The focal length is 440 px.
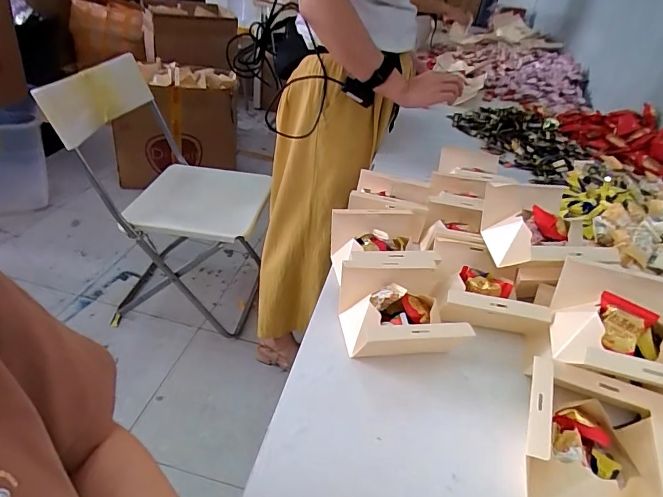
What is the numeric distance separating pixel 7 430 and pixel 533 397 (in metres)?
0.419

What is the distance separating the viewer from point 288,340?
1.311 metres

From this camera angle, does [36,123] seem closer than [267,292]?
No

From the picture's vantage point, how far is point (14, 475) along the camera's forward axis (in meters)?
0.230

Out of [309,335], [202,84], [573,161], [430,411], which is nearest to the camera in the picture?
[430,411]

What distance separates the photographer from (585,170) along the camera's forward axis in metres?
1.007

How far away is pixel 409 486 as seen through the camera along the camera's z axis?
1.332 feet

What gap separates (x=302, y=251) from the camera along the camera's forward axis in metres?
1.177

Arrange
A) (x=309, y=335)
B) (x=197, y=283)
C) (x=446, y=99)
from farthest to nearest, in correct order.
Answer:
(x=197, y=283) > (x=446, y=99) > (x=309, y=335)

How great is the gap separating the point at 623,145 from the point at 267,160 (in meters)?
1.725

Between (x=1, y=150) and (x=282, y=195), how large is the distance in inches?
46.43

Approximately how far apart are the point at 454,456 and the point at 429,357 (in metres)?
0.128

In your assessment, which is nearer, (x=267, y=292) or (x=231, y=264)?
(x=267, y=292)

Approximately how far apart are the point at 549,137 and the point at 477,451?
0.959m

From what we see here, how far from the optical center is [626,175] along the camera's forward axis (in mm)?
1015

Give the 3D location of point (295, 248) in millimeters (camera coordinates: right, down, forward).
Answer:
(-98, 1, 1182)

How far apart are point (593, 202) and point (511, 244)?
373 mm

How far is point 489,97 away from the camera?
65.25 inches

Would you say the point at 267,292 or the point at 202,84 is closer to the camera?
the point at 267,292

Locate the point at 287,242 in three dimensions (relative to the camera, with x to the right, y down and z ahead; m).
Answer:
(-0.119, -0.018, 1.183)

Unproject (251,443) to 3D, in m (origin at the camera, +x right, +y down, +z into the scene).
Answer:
(-0.219, 0.535, 1.191)

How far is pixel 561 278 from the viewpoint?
0.545 meters

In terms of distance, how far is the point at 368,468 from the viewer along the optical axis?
1.369 ft
